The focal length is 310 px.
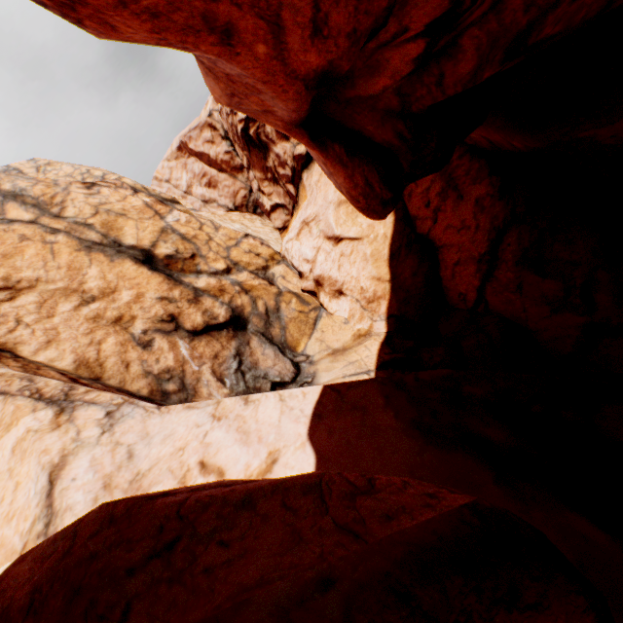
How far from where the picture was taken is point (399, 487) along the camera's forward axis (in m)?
1.86

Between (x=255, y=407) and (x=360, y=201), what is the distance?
5144 mm

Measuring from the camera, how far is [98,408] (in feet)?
27.1

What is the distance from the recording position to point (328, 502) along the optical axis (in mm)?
1646

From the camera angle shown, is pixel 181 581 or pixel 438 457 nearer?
pixel 181 581

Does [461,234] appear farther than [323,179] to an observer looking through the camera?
No

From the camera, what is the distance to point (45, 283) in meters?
12.4

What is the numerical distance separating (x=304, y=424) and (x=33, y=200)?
1696 centimetres

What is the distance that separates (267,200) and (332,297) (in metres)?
10.0

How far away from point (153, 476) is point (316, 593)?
6505mm

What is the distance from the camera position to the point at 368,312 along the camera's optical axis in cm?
1584

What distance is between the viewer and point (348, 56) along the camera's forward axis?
3.31 m

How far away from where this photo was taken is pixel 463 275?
531 inches

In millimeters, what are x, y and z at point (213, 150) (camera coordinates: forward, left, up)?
(29594, 9294, 15306)

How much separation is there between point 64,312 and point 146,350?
10.9 ft

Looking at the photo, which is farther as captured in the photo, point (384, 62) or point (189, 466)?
point (189, 466)

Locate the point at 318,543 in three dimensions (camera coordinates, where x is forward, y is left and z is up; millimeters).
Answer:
(1377, -32, -1026)

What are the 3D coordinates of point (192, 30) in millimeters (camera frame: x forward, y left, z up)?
(2445, 936, 2205)

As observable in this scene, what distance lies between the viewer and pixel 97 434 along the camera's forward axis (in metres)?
7.46

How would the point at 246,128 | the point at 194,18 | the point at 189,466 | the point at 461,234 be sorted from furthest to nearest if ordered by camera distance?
the point at 246,128 > the point at 461,234 > the point at 189,466 > the point at 194,18

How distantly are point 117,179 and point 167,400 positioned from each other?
46.7 ft

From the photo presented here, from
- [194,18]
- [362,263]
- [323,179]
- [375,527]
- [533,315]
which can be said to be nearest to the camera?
[375,527]

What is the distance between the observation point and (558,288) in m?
11.1
